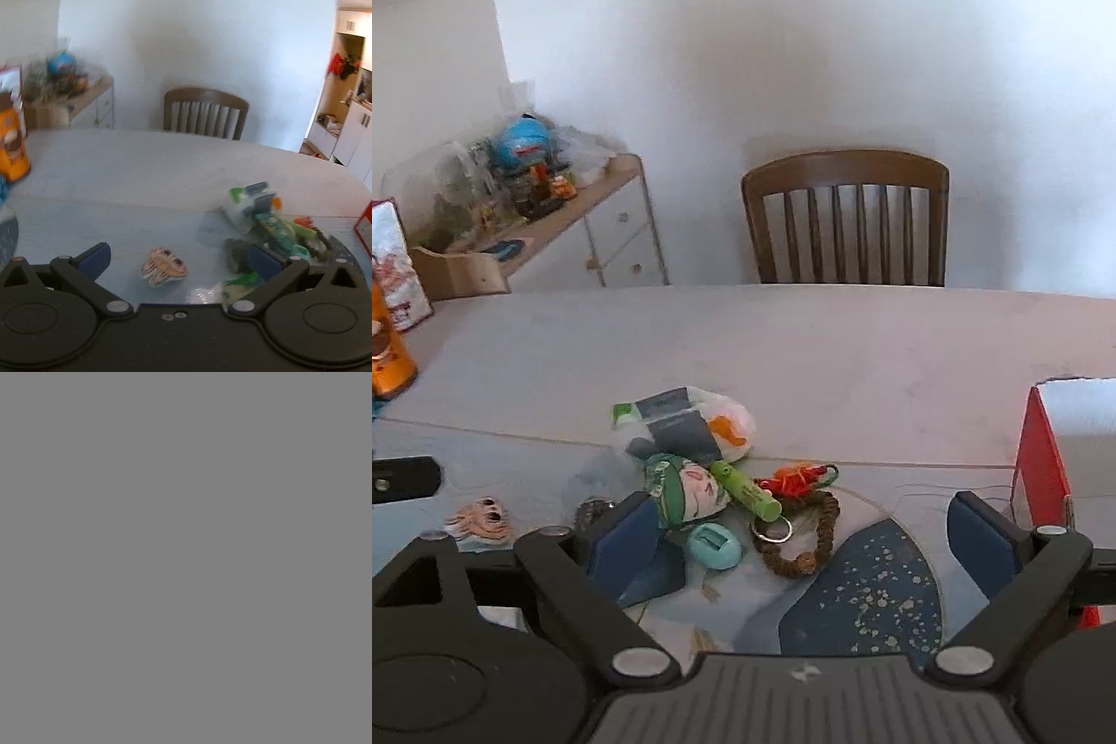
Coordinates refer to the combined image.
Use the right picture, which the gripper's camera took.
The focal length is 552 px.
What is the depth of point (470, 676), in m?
0.05
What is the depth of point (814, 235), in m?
1.26
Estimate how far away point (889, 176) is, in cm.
112.4
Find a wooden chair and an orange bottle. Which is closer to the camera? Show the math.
Wooden chair: at (846, 217), depth ≈ 123.2 cm
Orange bottle: at (372, 334), depth ≈ 55.2 cm
Compare the depths: 55.2 < 123.2
Closer to the camera: orange bottle
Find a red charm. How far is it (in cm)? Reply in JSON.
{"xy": [798, 478], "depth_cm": 41.2}
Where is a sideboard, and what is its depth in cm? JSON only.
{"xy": [574, 225], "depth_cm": 103.6}
